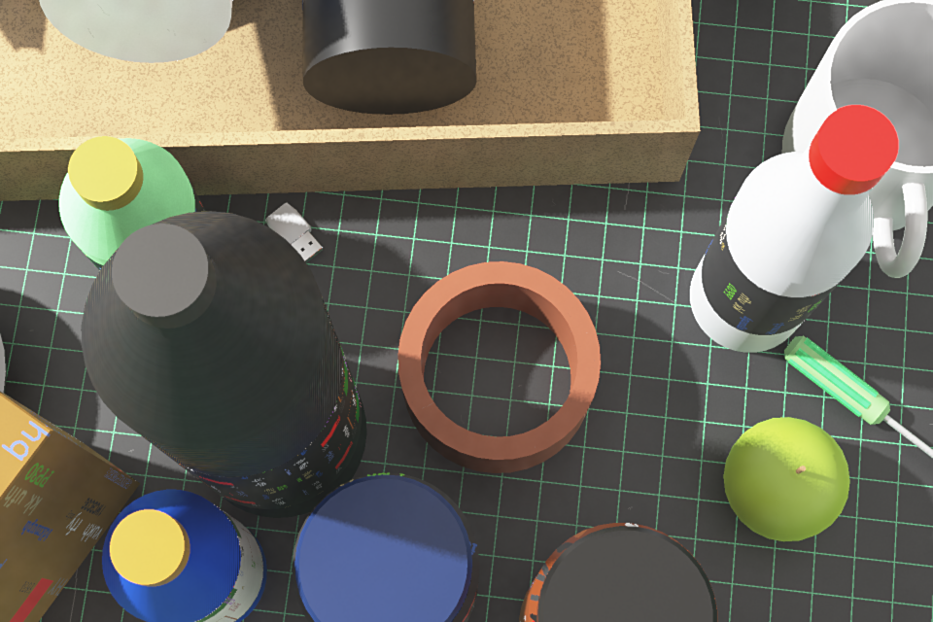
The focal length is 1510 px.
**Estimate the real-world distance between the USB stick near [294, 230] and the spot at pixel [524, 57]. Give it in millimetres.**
156 millimetres.

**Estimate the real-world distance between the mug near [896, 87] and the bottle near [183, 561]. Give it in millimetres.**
456 millimetres.

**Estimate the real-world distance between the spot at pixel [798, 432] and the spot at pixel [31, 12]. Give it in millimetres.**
464 millimetres.

